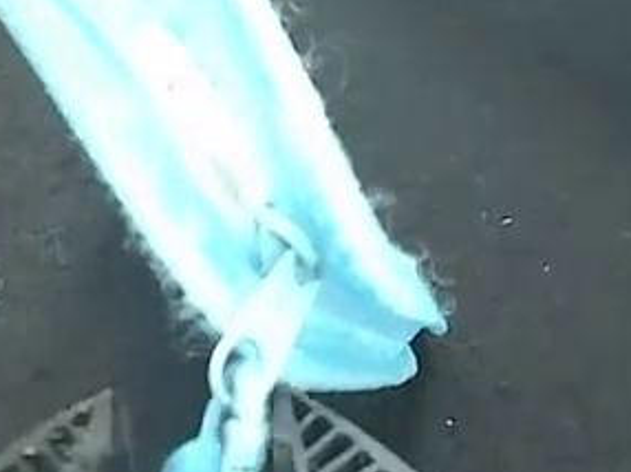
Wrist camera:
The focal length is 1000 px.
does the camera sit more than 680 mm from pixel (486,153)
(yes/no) no
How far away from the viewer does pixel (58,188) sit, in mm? 318 mm
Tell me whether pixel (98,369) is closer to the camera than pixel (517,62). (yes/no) yes
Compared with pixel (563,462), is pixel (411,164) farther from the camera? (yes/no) yes
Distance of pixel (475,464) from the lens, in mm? 297 mm
